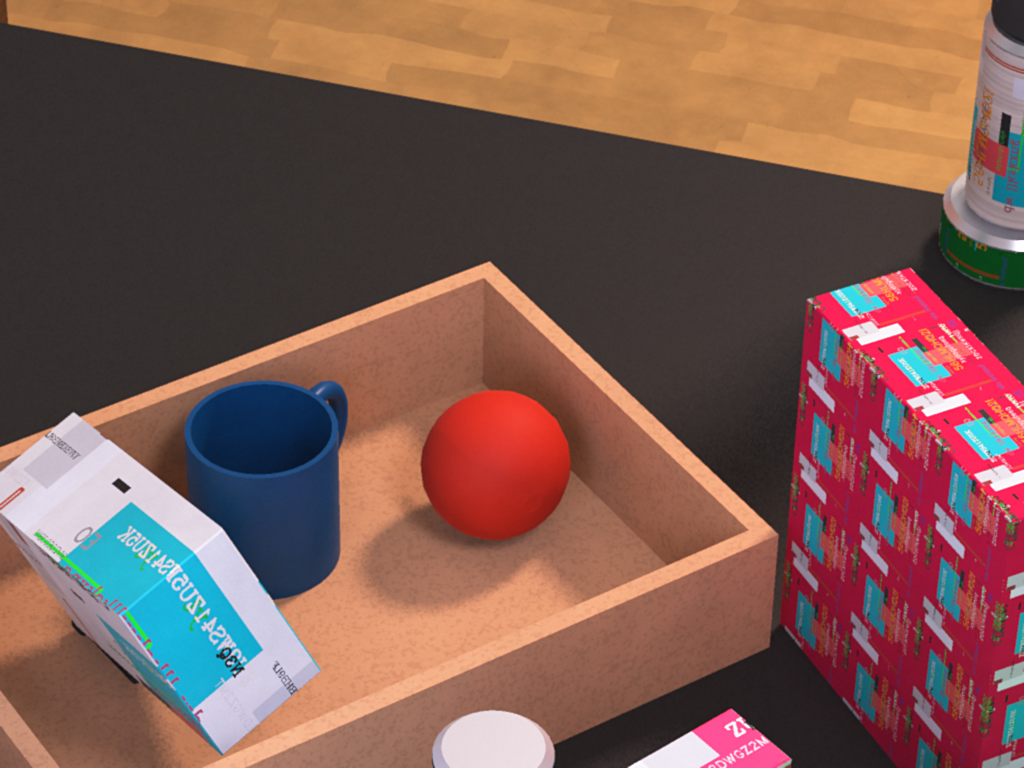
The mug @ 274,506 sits 1.78 meters from the camera.
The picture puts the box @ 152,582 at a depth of 1.61 meters.
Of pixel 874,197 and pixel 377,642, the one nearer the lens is pixel 377,642.
